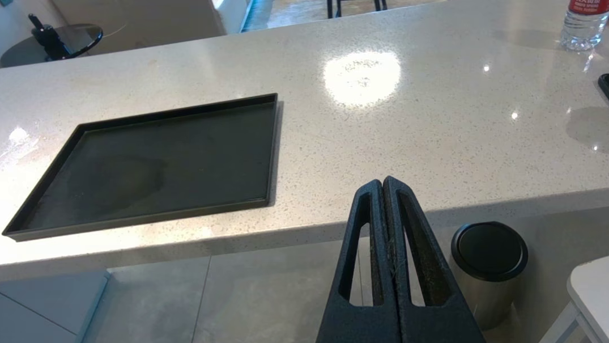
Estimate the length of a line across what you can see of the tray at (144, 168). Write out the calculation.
True size ≈ 35.6 cm
Opposite edges: (36, 184), (276, 149)
Apparent size = √((276 − 36)² + (184 − 149)²) = 243 px
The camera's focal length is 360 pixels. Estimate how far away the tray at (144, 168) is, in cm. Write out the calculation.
Depth = focal length × true size ÷ apparent size = 360 × 35.6 ÷ 243 = 52.7 cm
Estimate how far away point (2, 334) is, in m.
0.955
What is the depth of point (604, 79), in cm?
53.9
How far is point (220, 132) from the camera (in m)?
0.572
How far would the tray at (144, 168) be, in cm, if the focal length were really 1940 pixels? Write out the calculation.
Depth = focal length × true size ÷ apparent size = 1940 × 35.6 ÷ 243 = 284.2 cm
